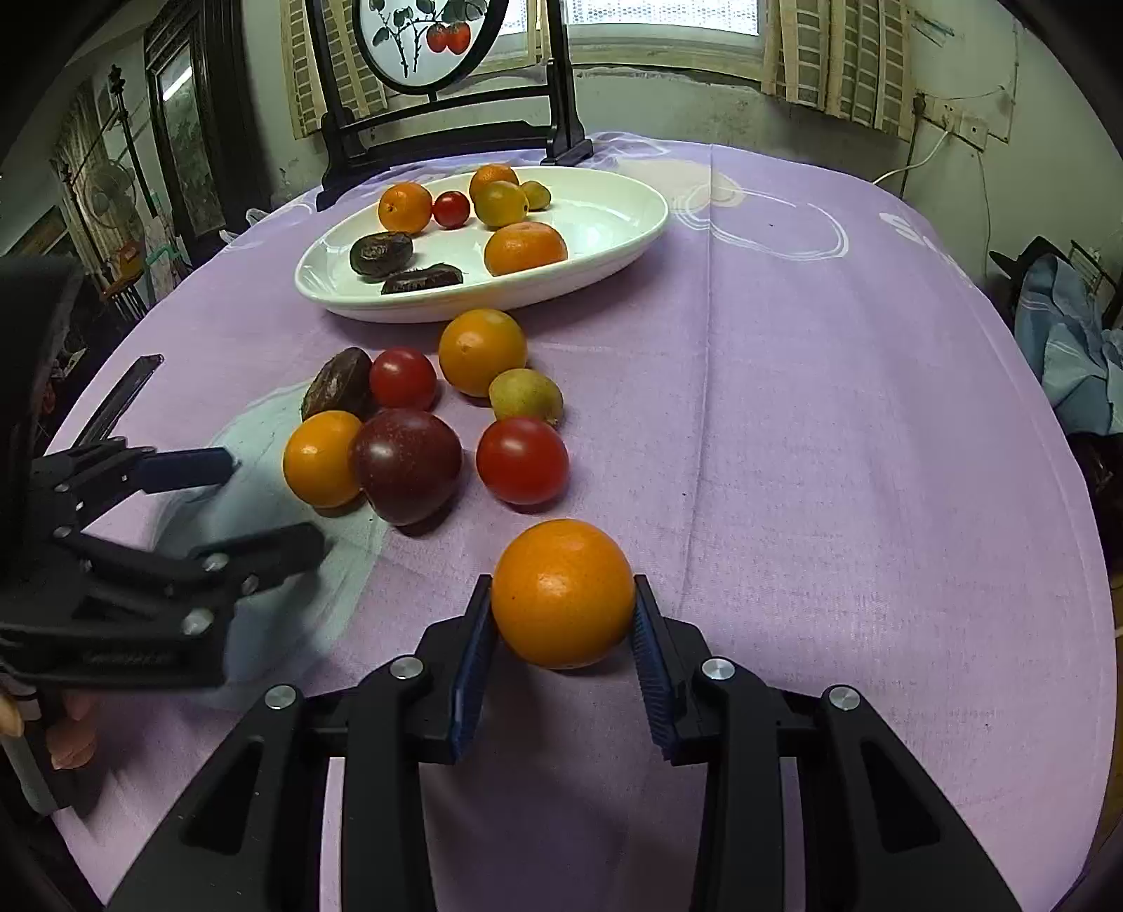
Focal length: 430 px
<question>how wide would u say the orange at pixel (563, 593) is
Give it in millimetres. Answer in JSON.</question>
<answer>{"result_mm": 35}</answer>
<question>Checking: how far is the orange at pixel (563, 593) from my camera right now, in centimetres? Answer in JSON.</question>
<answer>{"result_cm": 9.5}</answer>
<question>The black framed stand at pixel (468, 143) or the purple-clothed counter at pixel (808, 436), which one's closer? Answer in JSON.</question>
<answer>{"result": "purple-clothed counter"}</answer>
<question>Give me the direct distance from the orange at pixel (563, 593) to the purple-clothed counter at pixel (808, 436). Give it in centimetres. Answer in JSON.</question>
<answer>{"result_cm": 12.2}</answer>
